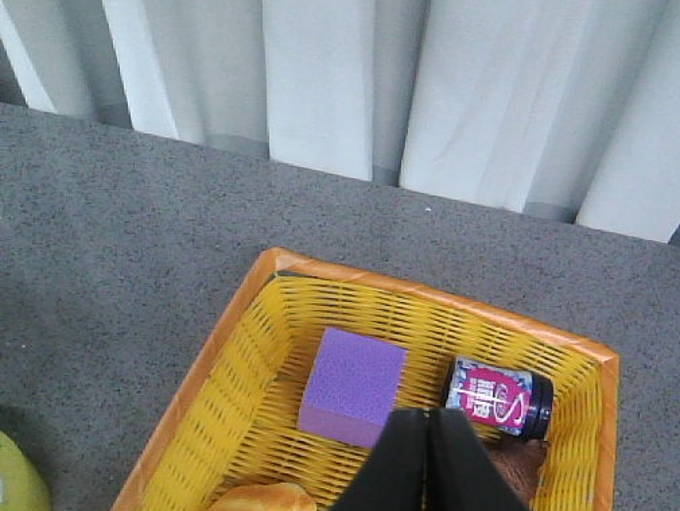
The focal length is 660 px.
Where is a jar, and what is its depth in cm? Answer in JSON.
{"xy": [506, 399], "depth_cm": 48.6}
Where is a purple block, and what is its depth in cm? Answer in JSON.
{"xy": [352, 388], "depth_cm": 44.9}
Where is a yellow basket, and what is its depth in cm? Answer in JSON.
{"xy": [225, 433], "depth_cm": 45.6}
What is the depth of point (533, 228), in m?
0.65
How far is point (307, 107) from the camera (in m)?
0.59
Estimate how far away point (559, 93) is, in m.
0.55
